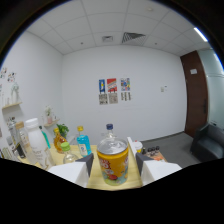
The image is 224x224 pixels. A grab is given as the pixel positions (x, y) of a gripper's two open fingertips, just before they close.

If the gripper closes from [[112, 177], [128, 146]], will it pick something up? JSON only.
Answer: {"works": true}

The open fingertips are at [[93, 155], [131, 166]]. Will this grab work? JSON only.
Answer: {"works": true}

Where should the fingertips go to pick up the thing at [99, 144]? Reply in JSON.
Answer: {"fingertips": [[92, 159], [133, 154]]}

